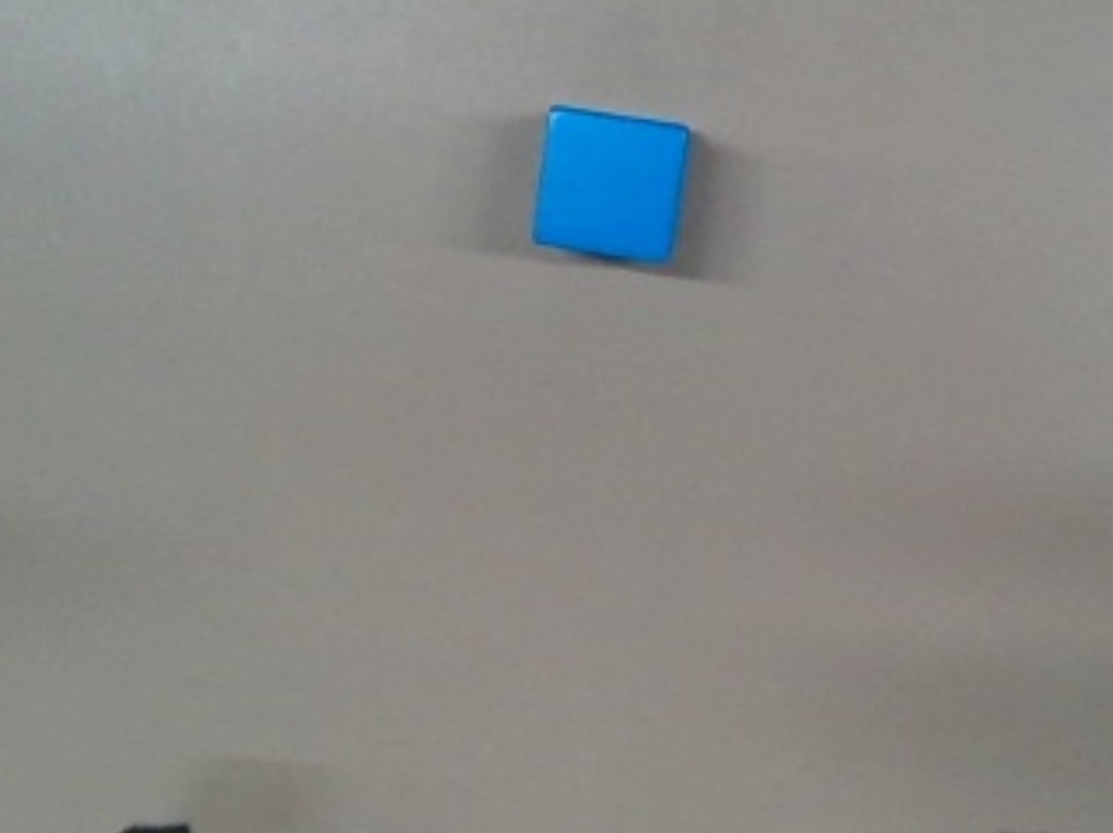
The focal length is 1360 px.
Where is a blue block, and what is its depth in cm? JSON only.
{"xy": [614, 169], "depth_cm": 47.9}
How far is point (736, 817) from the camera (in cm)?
57.3
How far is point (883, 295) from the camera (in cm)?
53.6
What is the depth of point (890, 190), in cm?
52.9
